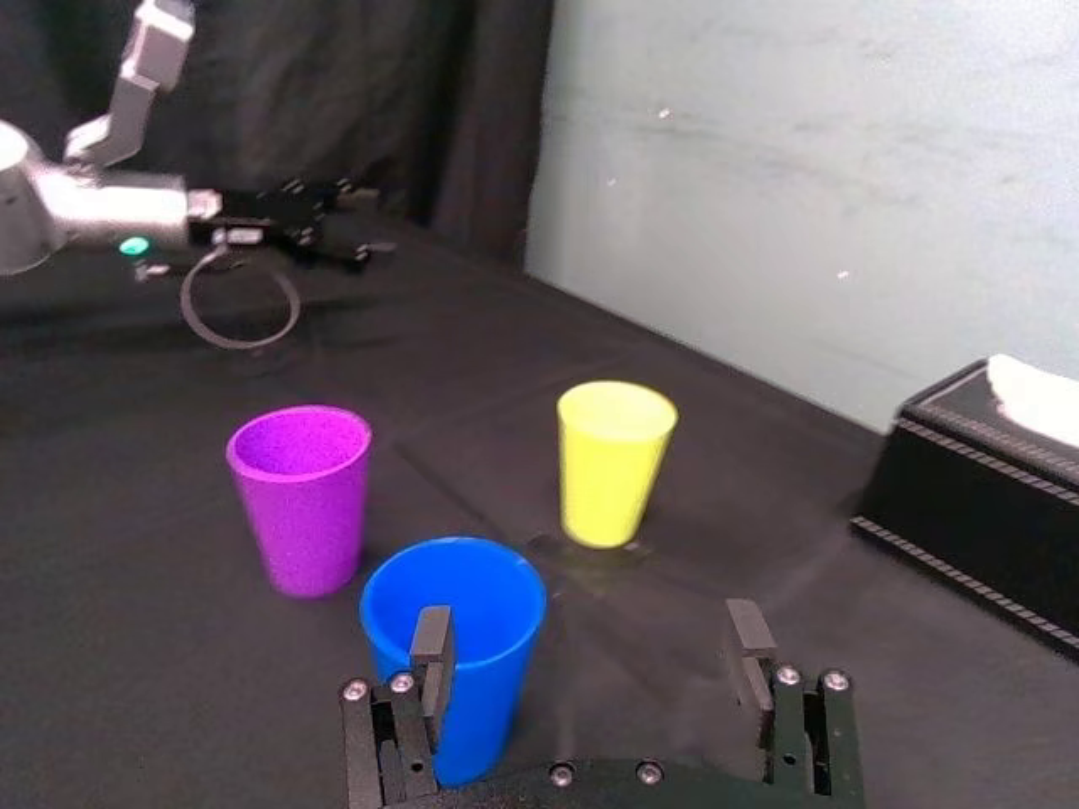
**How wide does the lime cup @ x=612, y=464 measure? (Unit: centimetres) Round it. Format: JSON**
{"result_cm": 6}

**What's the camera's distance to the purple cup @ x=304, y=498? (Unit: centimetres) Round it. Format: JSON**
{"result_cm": 30}

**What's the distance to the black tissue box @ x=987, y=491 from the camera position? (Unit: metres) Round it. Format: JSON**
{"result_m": 0.35}

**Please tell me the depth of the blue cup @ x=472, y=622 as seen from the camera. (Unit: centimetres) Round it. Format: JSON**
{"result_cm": 28}

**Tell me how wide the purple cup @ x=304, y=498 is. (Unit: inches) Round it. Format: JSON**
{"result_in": 2}

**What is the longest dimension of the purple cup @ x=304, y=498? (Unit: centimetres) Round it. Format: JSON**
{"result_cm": 9}

